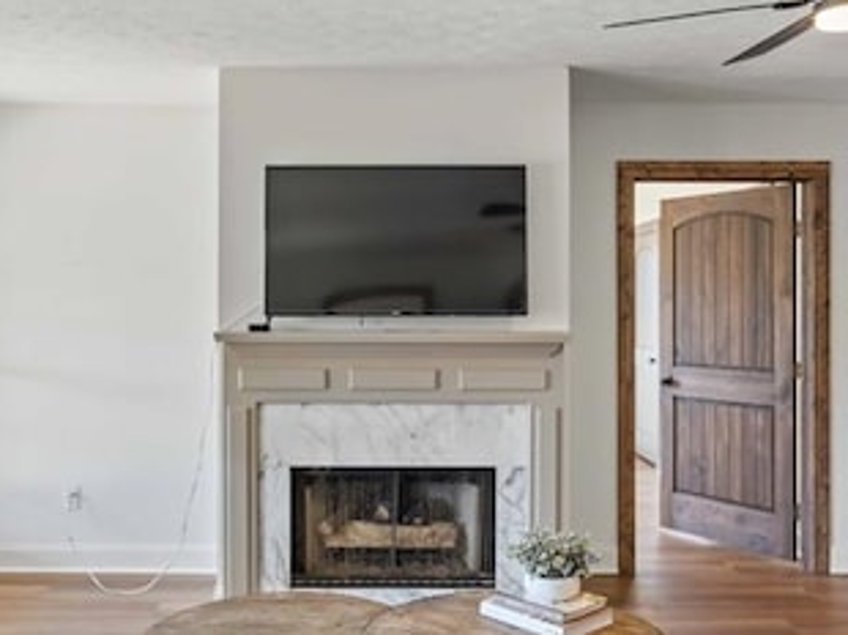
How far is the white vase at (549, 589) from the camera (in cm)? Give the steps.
Endpoints: (523, 588), (581, 592)
True size: about 15.2 cm
Apparent size = sqrt((581 - 523)^2 + (592 - 588)^2) = 58 px
Focal length: about 940 px
Depth = focal length * true size / apparent size = 940 * 15.2 / 58 = 246.3 cm
